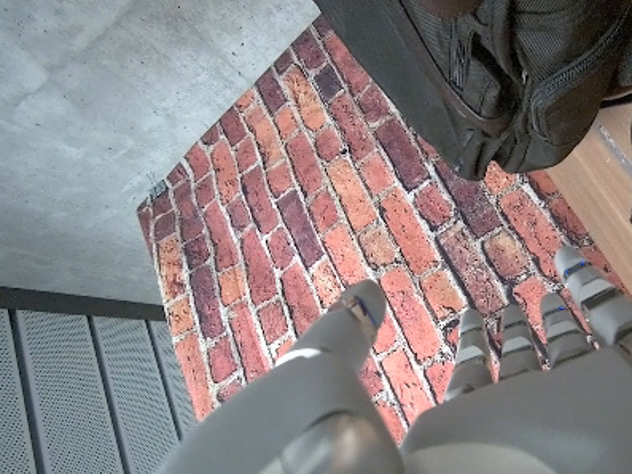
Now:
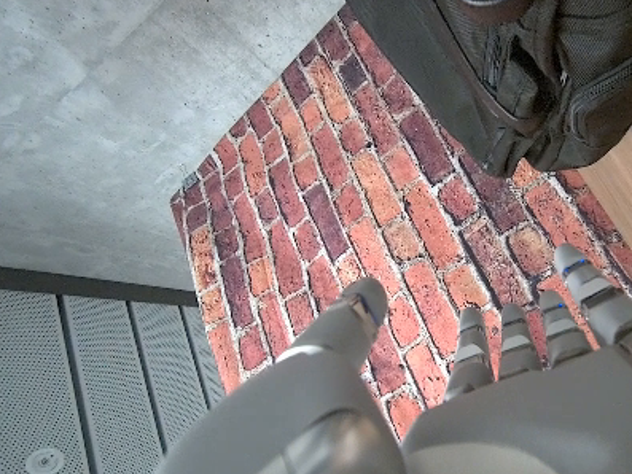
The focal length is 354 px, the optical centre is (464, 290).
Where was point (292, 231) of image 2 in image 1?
[264, 238]
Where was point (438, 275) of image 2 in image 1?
[414, 281]
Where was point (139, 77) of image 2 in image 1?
[104, 82]
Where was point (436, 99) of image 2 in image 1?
[408, 103]
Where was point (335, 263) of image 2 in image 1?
[309, 270]
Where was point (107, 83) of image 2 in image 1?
[70, 88]
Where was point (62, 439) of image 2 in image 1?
[11, 465]
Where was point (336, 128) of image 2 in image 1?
[311, 135]
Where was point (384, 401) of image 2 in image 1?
hidden
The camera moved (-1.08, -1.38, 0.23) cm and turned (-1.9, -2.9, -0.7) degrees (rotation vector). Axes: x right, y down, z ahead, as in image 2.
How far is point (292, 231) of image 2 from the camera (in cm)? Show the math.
Same point in image 1: (264, 238)
Lens distortion: small
Corrected for the turn = (264, 238) rotated by (1.9, 2.9, 0.7) degrees = (287, 225)
Disparity in y = 225 - 231 = -6 px, too small to triangulate
Depth by eye ≈ 83.6 cm
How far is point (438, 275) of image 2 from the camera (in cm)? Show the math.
Same point in image 1: (414, 281)
Lens distortion: small
Corrected for the turn = (414, 281) rotated by (1.9, 2.9, 0.7) degrees = (432, 269)
Disparity in x = 432 - 438 = -6 px, too small to triangulate
Depth by eye ≈ 68.2 cm
